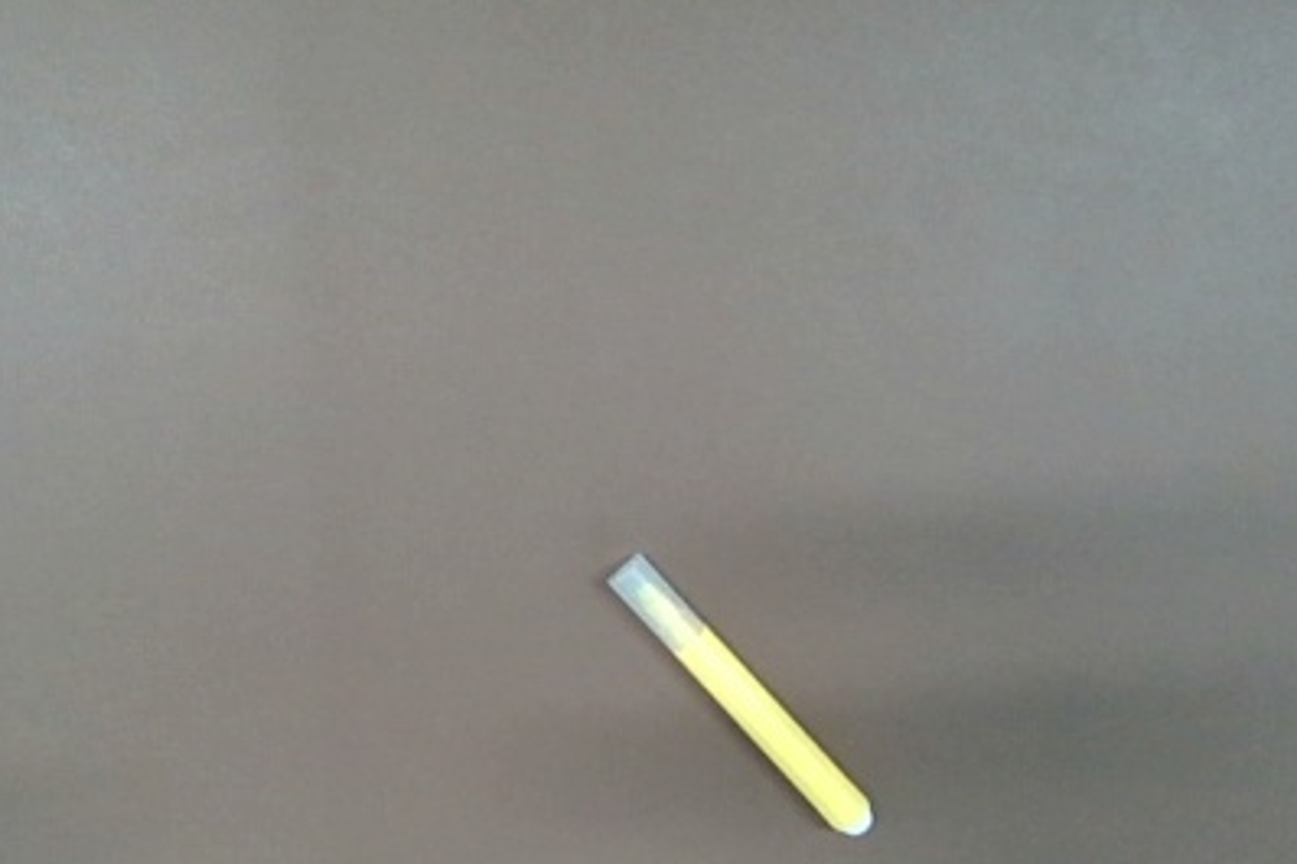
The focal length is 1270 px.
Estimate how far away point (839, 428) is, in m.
0.445
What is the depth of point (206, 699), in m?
0.460
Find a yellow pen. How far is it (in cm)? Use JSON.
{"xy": [741, 699], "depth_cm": 45.2}
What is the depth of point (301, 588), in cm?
45.3
